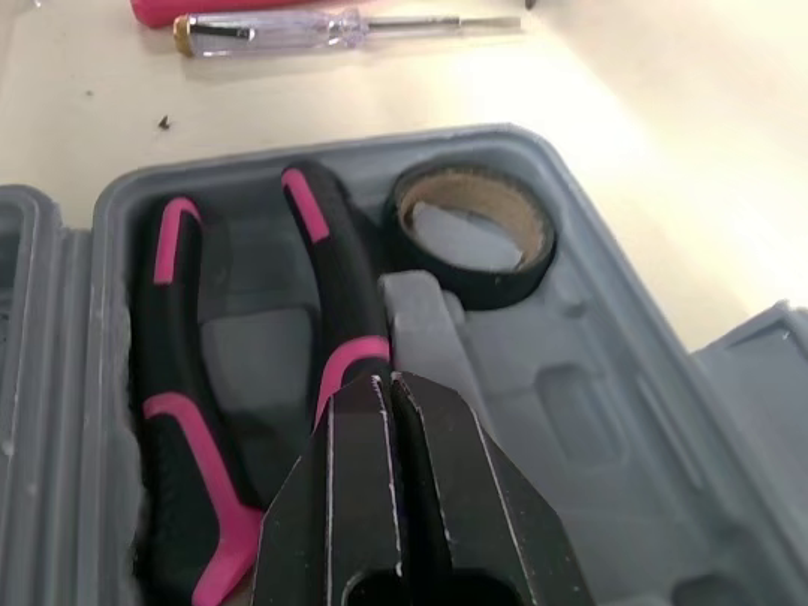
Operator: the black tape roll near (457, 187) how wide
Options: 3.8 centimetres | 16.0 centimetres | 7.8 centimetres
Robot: 3.8 centimetres
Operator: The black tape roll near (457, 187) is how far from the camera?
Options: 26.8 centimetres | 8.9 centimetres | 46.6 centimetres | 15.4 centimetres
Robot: 15.4 centimetres
